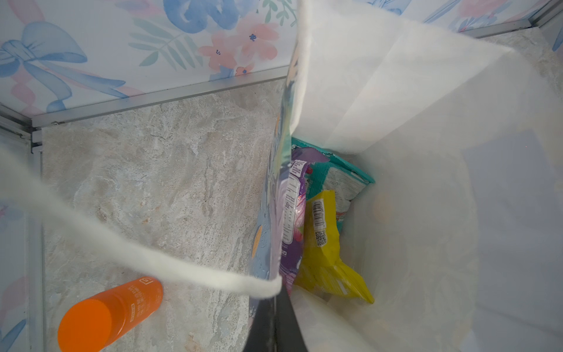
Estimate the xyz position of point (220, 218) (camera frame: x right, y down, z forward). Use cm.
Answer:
(-9.5, 6.0, 33.4)

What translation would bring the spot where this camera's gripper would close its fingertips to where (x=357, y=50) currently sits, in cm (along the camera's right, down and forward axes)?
(4.7, -12.0, 1.8)

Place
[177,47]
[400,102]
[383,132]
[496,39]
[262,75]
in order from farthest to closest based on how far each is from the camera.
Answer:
[496,39] → [262,75] → [177,47] → [383,132] → [400,102]

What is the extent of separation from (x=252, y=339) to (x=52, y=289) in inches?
16.53

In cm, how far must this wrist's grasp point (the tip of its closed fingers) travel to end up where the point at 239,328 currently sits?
26.8

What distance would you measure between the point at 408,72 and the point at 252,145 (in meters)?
0.277

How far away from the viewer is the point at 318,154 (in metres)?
0.253

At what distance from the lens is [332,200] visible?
0.210m

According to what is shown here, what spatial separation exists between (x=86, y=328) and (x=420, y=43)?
1.148ft

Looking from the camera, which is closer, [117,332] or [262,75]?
[117,332]

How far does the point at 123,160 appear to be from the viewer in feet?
1.131

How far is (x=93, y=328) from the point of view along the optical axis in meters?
0.198

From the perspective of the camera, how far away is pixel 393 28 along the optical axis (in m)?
0.097

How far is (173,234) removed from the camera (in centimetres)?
32.4

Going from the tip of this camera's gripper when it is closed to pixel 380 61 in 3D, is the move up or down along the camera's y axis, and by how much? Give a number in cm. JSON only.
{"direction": "up", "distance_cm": 11.7}

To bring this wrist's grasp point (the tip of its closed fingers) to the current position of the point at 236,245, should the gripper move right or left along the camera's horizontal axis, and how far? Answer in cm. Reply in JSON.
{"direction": "left", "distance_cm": 6.5}

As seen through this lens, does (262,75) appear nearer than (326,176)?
No

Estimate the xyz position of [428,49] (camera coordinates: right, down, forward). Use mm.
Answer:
(80, -65, 104)

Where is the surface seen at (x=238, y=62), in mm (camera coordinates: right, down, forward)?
(-75, -217, 388)

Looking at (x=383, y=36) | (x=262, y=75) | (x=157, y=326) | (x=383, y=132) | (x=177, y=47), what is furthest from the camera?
(x=262, y=75)

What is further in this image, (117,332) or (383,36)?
(117,332)

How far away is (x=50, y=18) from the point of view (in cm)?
24.9

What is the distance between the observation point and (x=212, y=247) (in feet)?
1.060

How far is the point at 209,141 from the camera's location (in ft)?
1.190

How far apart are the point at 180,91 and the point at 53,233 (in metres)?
0.301

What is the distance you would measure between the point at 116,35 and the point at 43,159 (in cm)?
23.8

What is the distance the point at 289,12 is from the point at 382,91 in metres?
0.282
